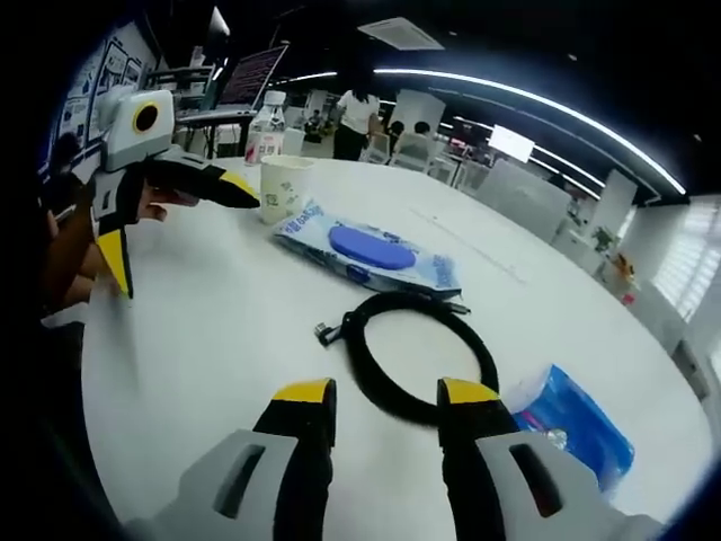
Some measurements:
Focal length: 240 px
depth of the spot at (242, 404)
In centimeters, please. Around 11 cm
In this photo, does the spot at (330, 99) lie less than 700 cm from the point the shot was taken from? Yes
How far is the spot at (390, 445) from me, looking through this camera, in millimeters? Around 118 mm
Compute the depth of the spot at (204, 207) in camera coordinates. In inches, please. Around 11 in
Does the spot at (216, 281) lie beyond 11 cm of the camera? Yes
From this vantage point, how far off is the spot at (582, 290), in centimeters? Around 49 cm
